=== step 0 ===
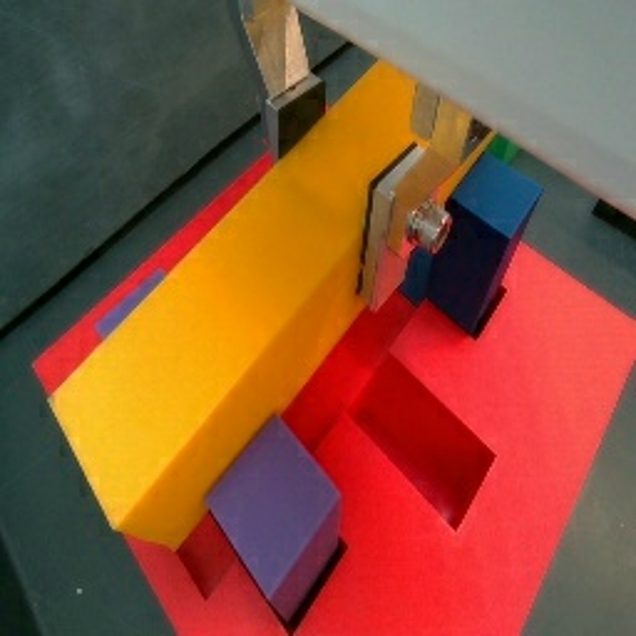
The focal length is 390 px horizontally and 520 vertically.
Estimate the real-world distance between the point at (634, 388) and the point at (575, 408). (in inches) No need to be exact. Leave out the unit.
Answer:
4
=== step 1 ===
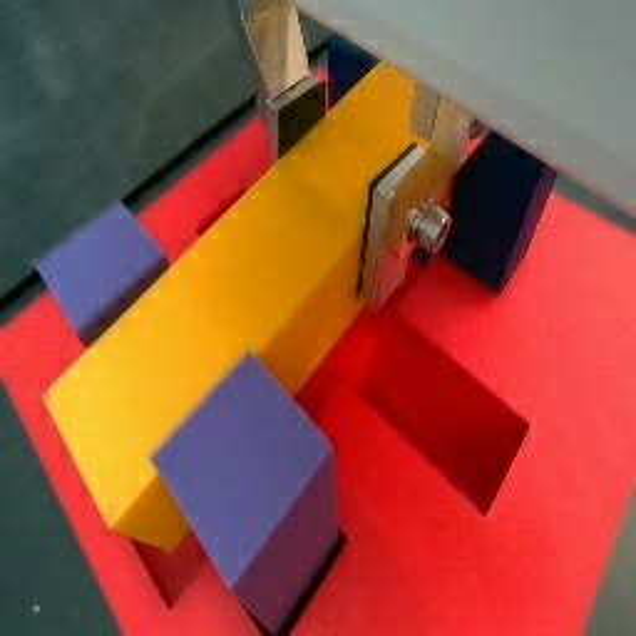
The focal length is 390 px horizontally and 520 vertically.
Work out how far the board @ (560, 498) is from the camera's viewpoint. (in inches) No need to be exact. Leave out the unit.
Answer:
5
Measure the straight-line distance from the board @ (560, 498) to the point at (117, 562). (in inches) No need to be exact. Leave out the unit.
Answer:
6
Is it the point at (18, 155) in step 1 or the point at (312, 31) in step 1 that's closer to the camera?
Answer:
point at (18, 155) in step 1
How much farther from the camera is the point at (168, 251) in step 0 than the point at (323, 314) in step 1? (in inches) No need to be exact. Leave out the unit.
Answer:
4
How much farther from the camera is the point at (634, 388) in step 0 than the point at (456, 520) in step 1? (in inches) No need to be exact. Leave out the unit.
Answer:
5
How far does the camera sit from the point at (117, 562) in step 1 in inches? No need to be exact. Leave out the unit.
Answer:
5
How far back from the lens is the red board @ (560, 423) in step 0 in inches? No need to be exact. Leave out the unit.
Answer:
7
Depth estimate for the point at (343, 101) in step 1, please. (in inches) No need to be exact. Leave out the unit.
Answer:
6
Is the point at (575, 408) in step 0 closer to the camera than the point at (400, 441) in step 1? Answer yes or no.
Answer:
No.
